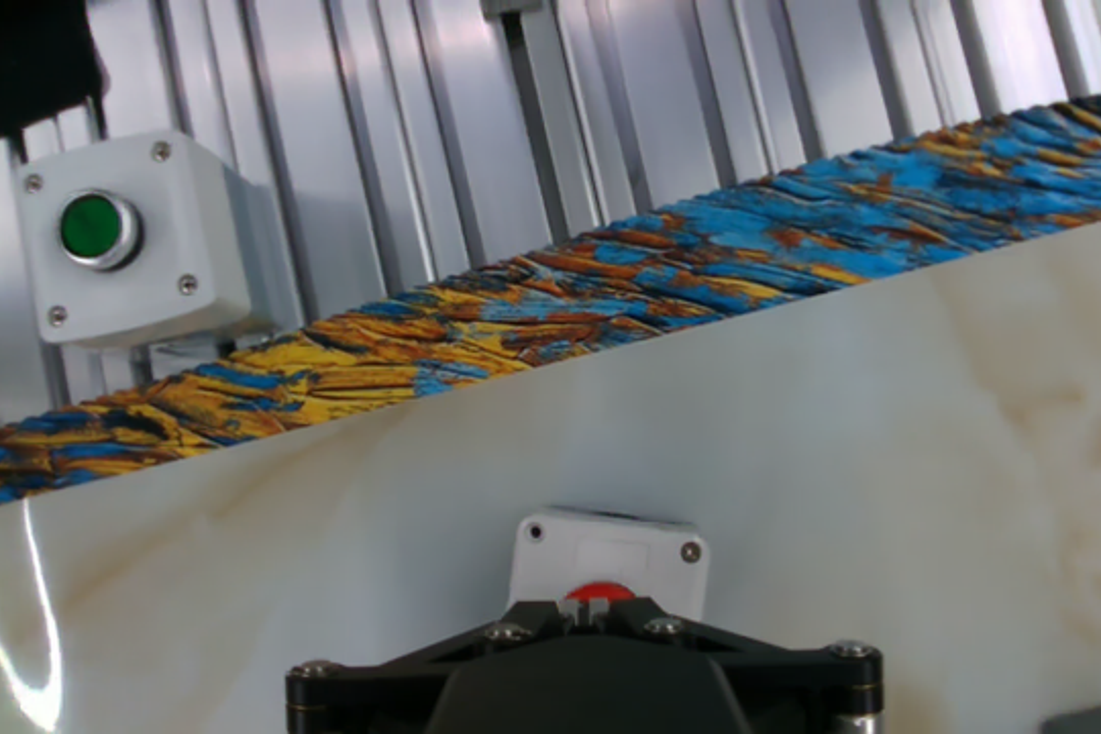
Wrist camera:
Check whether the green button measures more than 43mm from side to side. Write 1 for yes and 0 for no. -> 0
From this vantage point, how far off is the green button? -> 345mm
